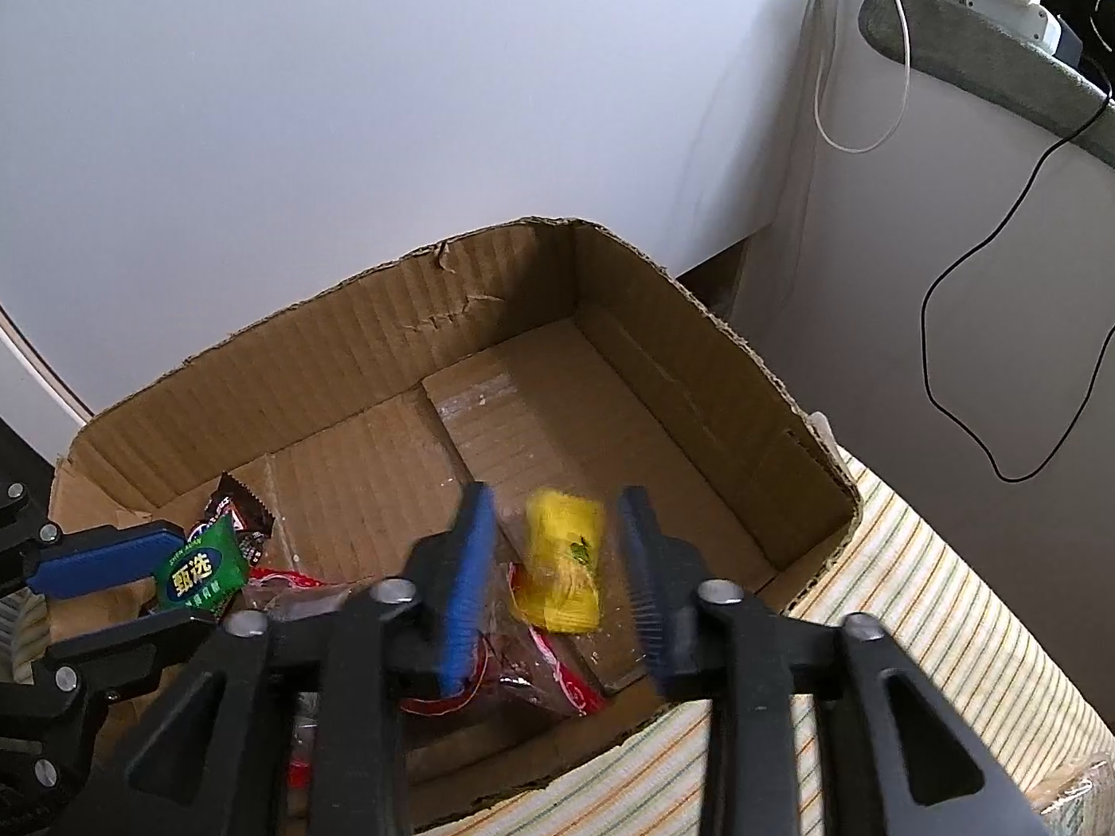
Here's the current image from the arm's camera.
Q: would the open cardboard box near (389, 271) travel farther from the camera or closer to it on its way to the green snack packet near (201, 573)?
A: closer
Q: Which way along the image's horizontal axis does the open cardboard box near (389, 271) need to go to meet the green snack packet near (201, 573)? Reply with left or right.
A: left
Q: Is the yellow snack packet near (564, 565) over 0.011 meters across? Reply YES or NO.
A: YES
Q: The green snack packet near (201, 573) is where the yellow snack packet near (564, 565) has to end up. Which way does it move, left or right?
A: left
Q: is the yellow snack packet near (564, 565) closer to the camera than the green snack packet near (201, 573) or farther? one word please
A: farther
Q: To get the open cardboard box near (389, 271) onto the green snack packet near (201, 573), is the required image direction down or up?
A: down
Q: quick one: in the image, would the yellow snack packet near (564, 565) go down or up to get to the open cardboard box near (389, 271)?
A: up
